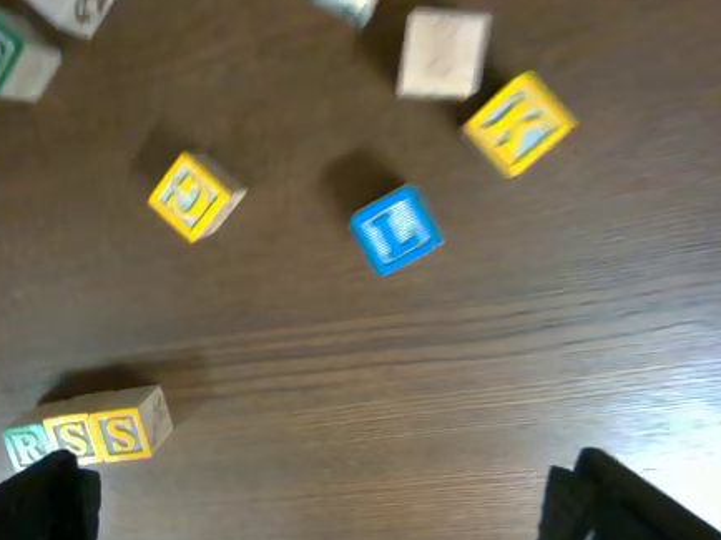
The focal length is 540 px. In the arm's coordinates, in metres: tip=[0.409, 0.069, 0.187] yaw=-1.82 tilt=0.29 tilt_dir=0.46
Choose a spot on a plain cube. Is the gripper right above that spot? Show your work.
Plain cube: pixel (447, 35)
Going straight down, the gripper lands at: (365, 277)
Gap right in the image ≈ 0.032 m
Gap up in the image ≈ 0.108 m
Image right, in the arm's axes = (cos(yaw), sin(yaw)) = (cos(-1.82), sin(-1.82)) = (-0.247, -0.969)
Image up, in the arm's axes = (-sin(yaw), cos(yaw)) = (0.969, -0.247)
Move = gap right · image right + gap up · image up = 0.032 · (-0.247, -0.969) + 0.108 · (0.969, -0.247) = (0.097, -0.058) m
Goal = tip + move = (0.409, 0.069) + (0.097, -0.058) = (0.506, 0.011) m
Distance to move = √(0.097² + (-0.058)²) = 0.113 m
Lined up (within 0.02 m)? 0.113 ≥ 0.02, so no
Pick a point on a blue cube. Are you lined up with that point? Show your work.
Blue cube: pixel (394, 228)
Going straight down, the gripper lands at: (365, 277)
Gap right in the image ≈ 0.014 m
Gap up in the image ≈ 0.029 m
Image right, in the arm's axes = (cos(yaw), sin(yaw)) = (cos(-1.82), sin(-1.82)) = (-0.247, -0.969)
Image up, in the arm's axes = (-sin(yaw), cos(yaw)) = (0.969, -0.247)
Move = gap right · image right + gap up · image up = 0.014 · (-0.247, -0.969) + 0.029 · (0.969, -0.247) = (0.025, -0.021) m
Goal = tip + move = (0.409, 0.069) + (0.025, -0.021) = (0.434, 0.048) m
Distance to move = √(0.025² + (-0.021)²) = 0.033 m
Lined up (within 0.02 m)? 0.033 ≥ 0.02, so no
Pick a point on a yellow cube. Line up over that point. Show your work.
Yellow cube: pixel (524, 122)
Going straight down, the gripper lands at: (365, 277)
Gap right in the image ≈ 0.065 m
Gap up in the image ≈ 0.074 m
Image right, in the arm's axes = (cos(yaw), sin(yaw)) = (cos(-1.82), sin(-1.82)) = (-0.247, -0.969)
Image up, in the arm's axes = (-sin(yaw), cos(yaw)) = (0.969, -0.247)
Move = gap right · image right + gap up · image up = 0.065 · (-0.247, -0.969) + 0.074 · (0.969, -0.247) = (0.056, -0.081) m
Goal = tip + move = (0.409, 0.069) + (0.056, -0.081) = (0.465, -0.012) m
Distance to move = √(0.056² + (-0.081)²) = 0.098 m
Lined up before the move (within 0.02 m)? 0.098 ≥ 0.02, so no
